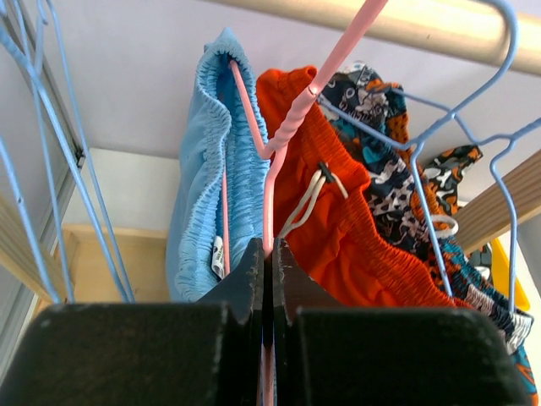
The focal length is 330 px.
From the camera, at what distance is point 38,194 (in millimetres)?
593

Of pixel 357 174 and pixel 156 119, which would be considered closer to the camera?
pixel 357 174

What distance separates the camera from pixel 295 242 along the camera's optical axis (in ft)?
1.353

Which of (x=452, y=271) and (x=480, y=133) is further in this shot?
(x=480, y=133)

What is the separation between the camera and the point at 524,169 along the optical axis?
320mm

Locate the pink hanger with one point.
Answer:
[292, 117]

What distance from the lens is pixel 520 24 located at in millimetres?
175

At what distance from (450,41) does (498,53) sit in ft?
0.102

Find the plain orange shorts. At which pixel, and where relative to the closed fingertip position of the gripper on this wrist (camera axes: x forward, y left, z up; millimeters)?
[347, 237], offset (188, -65, -7)

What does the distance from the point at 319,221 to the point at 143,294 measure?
384 millimetres

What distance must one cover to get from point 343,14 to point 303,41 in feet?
1.285

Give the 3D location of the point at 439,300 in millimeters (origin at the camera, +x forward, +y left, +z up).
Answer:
(260, -120, -69)

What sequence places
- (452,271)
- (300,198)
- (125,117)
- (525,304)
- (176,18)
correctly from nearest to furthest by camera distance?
(452,271), (300,198), (176,18), (125,117), (525,304)

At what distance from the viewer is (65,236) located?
56.1 cm

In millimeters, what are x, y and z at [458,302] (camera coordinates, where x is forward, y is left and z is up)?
(271, -141, -73)

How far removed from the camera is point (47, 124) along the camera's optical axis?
23.14 inches

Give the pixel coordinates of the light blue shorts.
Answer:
[211, 169]

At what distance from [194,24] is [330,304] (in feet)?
1.725

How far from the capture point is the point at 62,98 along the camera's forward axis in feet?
1.924

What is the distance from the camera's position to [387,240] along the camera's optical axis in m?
0.382

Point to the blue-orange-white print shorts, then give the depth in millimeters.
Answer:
[385, 169], 380 millimeters
